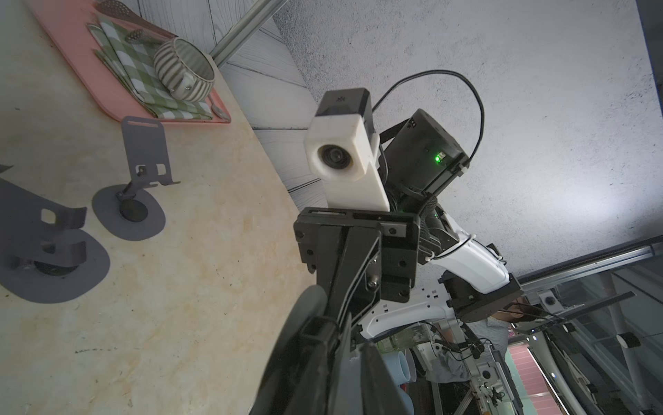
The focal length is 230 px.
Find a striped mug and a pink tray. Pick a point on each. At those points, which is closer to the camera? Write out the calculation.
Striped mug: pixel (183, 66), depth ≈ 43.8 cm
Pink tray: pixel (63, 16), depth ≈ 36.4 cm
Compare the depths: 36.4 < 43.8
Closer to the camera: pink tray
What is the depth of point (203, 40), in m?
0.619
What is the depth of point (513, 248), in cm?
68.6
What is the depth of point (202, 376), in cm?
34.1
